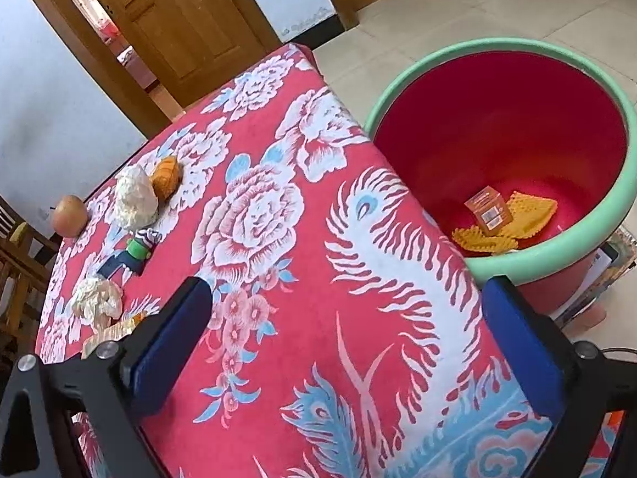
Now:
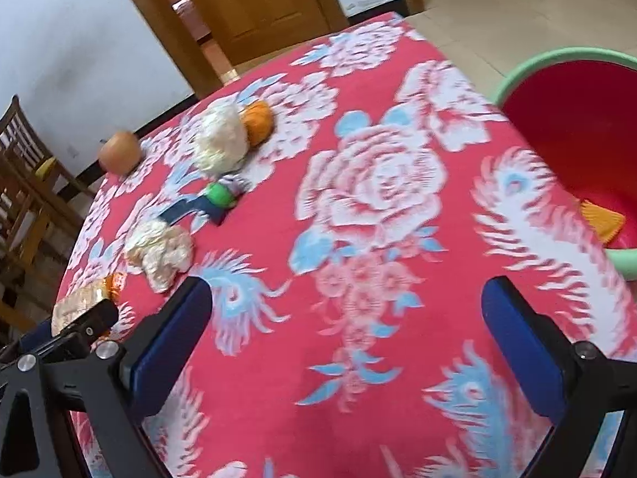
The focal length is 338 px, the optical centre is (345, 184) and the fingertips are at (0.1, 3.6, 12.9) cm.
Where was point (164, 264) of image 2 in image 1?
[100, 313]
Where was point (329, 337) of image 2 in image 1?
[212, 364]
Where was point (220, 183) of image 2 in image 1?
[135, 238]
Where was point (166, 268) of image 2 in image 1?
[102, 317]
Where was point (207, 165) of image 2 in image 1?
[126, 223]
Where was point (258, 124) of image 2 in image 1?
[166, 179]
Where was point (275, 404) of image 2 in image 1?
[180, 422]
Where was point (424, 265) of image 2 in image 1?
[280, 295]
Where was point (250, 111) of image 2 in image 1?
[159, 167]
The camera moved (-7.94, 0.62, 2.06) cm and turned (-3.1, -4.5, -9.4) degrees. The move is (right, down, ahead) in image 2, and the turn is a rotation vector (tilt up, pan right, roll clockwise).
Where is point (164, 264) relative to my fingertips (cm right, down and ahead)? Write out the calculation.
In image 1: (100, 313)
Lens distortion: too large to triangulate
Estimated depth ≈ 23.9 cm
Right of the camera ≈ -14.5 cm
Down from the camera ≈ 6.4 cm
From the fingertips = (right, down, depth) - fingertips = (-14.5, 6.4, 23.9) - (0.1, 3.6, 12.9) = (-14.6, 2.8, 11.0) cm
Between the fingers? no
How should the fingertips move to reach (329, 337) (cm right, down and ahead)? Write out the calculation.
In image 1: (212, 364)
Lens distortion: too large to triangulate
Estimated depth ≈ 17.6 cm
Right of the camera ≈ -0.9 cm
Down from the camera ≈ 8.6 cm
From the fingertips = (right, down, depth) - fingertips = (-0.9, 8.6, 17.6) - (0.1, 3.6, 12.9) = (-1.0, 5.0, 4.7) cm
Between the fingers? no
